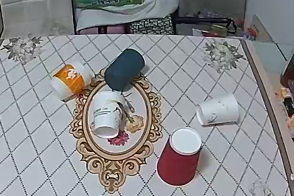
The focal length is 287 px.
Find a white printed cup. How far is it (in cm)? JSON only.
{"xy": [108, 114], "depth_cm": 62.5}
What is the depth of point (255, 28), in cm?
133.6
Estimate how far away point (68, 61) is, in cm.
83.0
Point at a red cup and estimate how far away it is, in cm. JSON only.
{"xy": [178, 157], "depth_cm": 51.6}
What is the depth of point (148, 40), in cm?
89.7
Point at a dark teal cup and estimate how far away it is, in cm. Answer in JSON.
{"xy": [125, 74], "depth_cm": 71.5}
